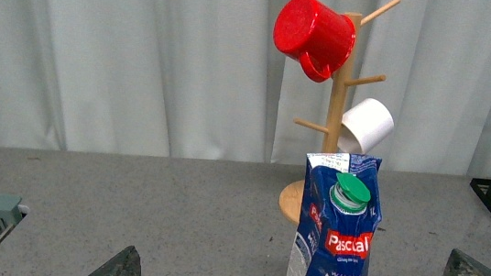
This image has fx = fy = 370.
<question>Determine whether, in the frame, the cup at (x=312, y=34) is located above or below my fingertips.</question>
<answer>above</answer>
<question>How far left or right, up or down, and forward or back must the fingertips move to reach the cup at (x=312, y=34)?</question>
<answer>0.051 m to the right, 0.020 m up, 0.342 m forward</answer>
